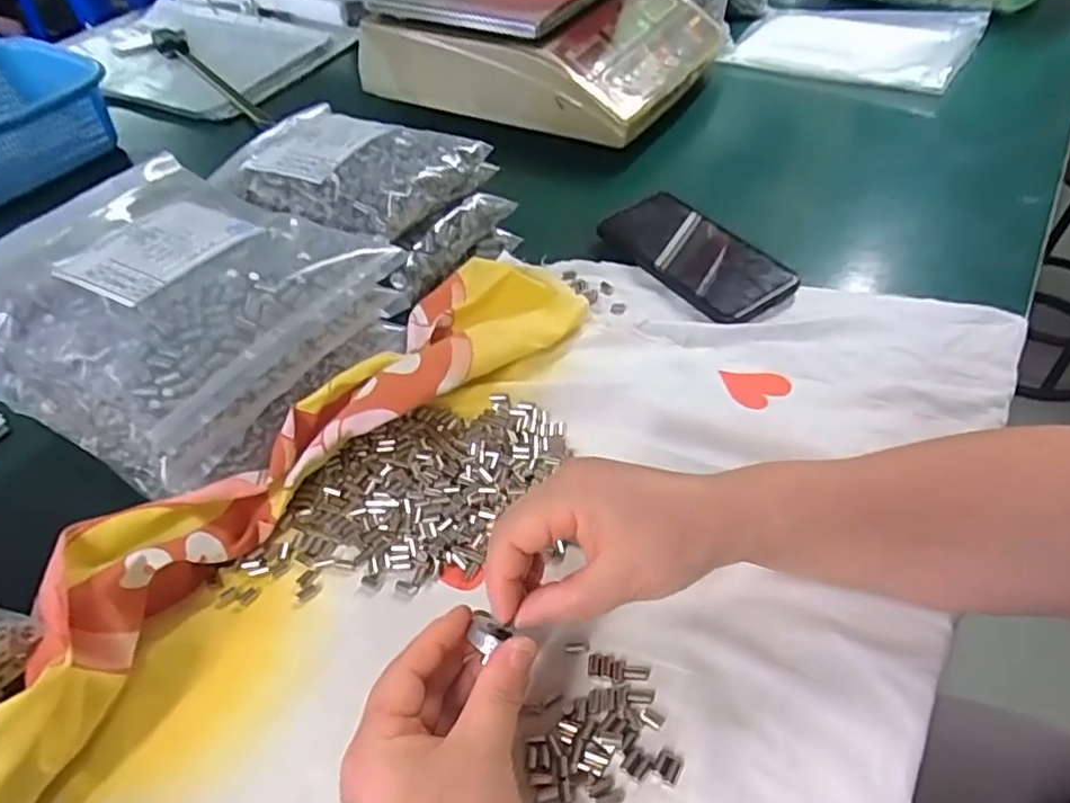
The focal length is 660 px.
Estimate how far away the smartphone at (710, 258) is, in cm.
52.9
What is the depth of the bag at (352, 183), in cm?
49.0
